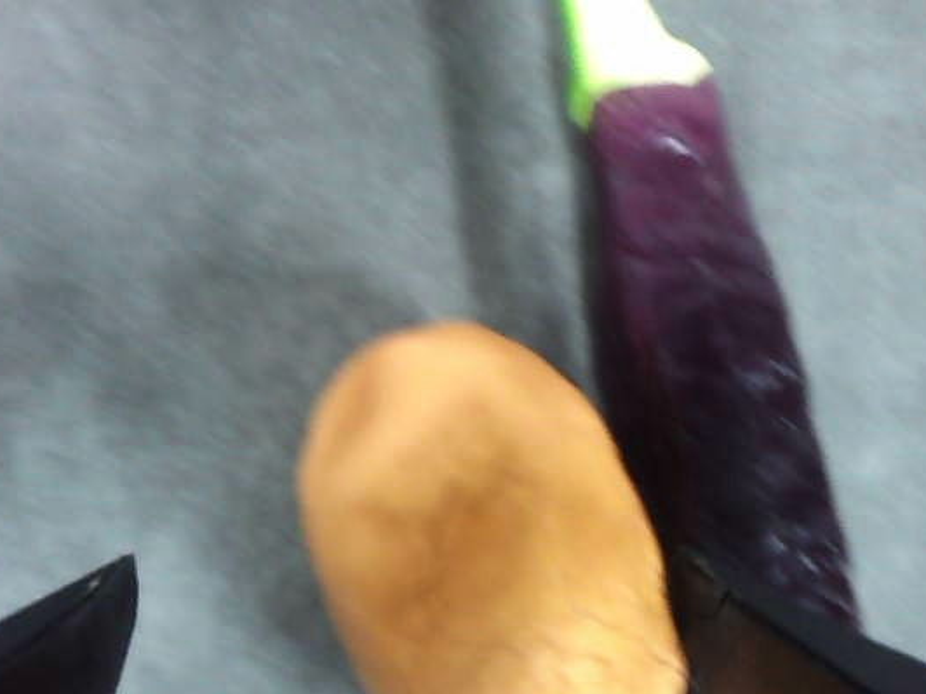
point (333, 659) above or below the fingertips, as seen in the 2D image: below
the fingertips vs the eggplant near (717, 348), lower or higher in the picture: lower
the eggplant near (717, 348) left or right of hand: right
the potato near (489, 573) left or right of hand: right
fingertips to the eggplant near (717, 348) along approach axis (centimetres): 2.8
